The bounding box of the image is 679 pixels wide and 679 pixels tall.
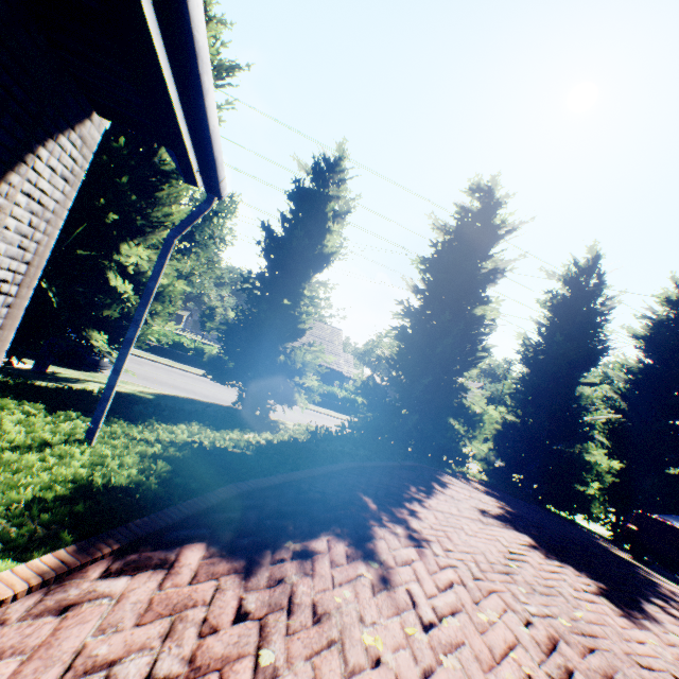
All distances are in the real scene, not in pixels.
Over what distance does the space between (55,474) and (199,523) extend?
132 centimetres

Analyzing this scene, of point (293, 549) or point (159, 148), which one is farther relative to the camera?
point (159, 148)

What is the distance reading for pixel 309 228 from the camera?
1021 centimetres

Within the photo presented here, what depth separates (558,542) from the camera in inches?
234

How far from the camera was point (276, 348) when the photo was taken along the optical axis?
10266 mm

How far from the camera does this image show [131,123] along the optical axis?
11.7ft

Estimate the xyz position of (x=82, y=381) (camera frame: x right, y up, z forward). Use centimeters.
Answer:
(-661, -108, 873)

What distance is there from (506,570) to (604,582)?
77.7 inches

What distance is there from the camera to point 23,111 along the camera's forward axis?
9.05 ft

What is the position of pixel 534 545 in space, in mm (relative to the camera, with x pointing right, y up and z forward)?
(3022, -3203, 5270)

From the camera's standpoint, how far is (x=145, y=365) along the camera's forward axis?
19734 millimetres

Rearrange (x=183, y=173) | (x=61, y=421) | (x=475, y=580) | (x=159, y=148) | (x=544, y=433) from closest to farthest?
(x=475, y=580) → (x=183, y=173) → (x=61, y=421) → (x=159, y=148) → (x=544, y=433)

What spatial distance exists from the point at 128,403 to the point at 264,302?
14.1 feet

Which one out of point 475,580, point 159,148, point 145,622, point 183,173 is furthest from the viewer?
point 159,148

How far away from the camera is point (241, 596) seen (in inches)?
89.0

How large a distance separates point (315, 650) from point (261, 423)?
790cm

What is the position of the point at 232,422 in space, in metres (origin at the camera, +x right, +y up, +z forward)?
(-2.64, -2.06, 8.41)

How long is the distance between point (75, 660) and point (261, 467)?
137 inches

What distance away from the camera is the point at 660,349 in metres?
15.0

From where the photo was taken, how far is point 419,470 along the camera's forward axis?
8.01 metres

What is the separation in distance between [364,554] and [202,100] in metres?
4.05

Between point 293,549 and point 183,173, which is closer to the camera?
point 293,549

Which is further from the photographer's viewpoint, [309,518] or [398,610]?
[309,518]
